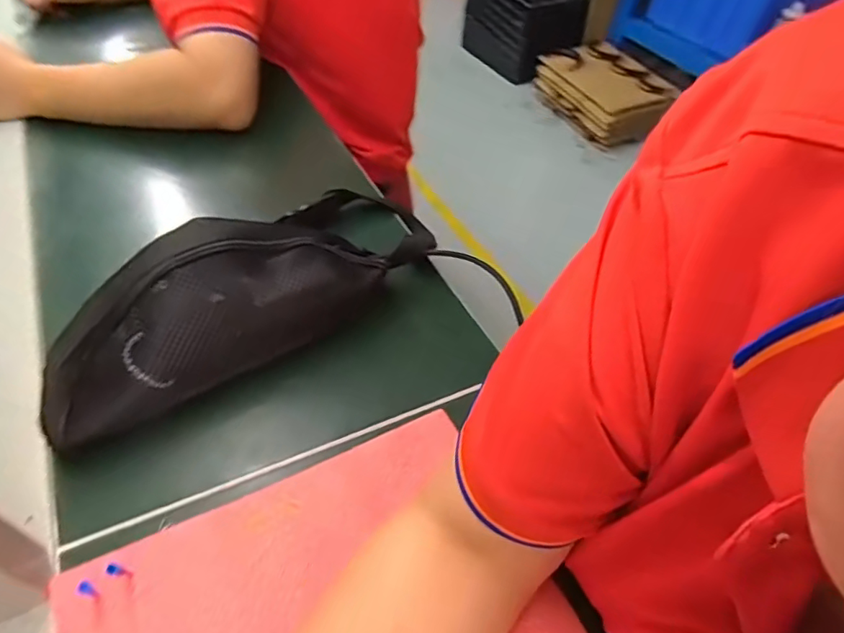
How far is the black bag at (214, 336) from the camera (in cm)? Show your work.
Edges: (41, 422), (434, 237)
Real size ≈ 35.8 cm
Apparent size = √((434 - 41)² + (422 - 237)²) = 434 px
Focal length ≈ 540 px
Depth = focal length × real size / apparent size = 540 × 35.8 / 434 = 44.5 cm
